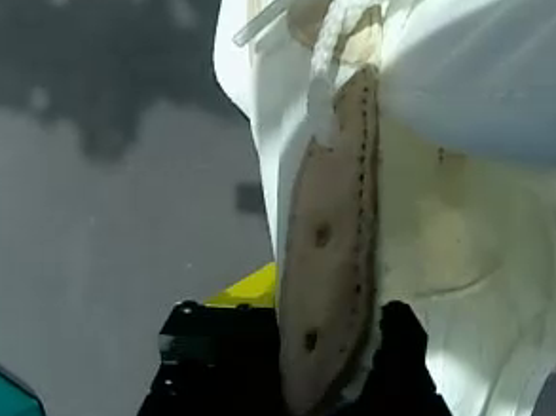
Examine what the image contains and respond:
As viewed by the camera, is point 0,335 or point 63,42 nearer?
point 63,42

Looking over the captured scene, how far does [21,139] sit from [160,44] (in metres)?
0.14

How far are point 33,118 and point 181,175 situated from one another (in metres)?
0.14

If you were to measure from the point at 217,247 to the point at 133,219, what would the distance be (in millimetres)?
57

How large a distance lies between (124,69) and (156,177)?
7.1cm

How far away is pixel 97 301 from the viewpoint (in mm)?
256

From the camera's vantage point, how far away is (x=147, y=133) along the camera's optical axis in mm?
229

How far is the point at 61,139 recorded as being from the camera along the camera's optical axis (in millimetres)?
247

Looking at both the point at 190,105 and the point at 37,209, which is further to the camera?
the point at 37,209

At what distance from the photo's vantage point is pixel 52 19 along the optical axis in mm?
240

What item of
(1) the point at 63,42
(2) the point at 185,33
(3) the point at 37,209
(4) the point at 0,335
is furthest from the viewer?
(4) the point at 0,335

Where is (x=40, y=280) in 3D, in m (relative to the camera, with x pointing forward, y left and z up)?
(0.270, 0.182, -0.065)

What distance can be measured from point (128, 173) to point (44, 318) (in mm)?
153

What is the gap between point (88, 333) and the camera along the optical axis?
26.3 cm

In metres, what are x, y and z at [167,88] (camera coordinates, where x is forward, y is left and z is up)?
(0.222, 0.065, 0.067)

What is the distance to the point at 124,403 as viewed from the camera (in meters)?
0.27

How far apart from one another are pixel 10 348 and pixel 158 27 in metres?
0.31

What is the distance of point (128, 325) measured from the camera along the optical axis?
9.92 inches

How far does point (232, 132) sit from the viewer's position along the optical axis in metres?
0.21

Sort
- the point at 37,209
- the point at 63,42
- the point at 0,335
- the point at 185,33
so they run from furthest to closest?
the point at 0,335 → the point at 37,209 → the point at 63,42 → the point at 185,33

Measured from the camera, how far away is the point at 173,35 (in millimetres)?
216

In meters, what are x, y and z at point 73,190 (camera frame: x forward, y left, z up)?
(0.249, 0.139, 0.005)

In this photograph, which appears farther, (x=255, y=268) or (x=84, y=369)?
(x=84, y=369)
